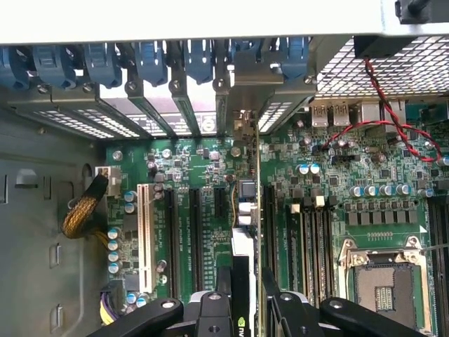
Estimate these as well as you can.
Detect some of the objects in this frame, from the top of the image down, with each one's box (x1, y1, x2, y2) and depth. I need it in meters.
- blue plastic latch: [280, 37, 309, 79], 0.117 m
- blue plastic latch: [184, 39, 213, 85], 0.116 m
- blue plastic latch: [231, 39, 262, 59], 0.118 m
- blue plastic latch: [134, 41, 168, 87], 0.113 m
- blue plastic latch: [84, 43, 122, 88], 0.112 m
- blue plastic latch: [33, 46, 76, 89], 0.112 m
- green motherboard: [107, 118, 449, 336], 0.232 m
- white PCI slot: [137, 184, 156, 293], 0.220 m
- black PCIe slot: [263, 185, 278, 280], 0.231 m
- black PCIe slot: [214, 187, 227, 218], 0.230 m
- black PCIe slot: [189, 188, 204, 292], 0.232 m
- black PCIe slot: [164, 190, 180, 298], 0.232 m
- black PCIe slot: [322, 210, 335, 298], 0.233 m
- black PCIe slot: [300, 212, 311, 299], 0.232 m

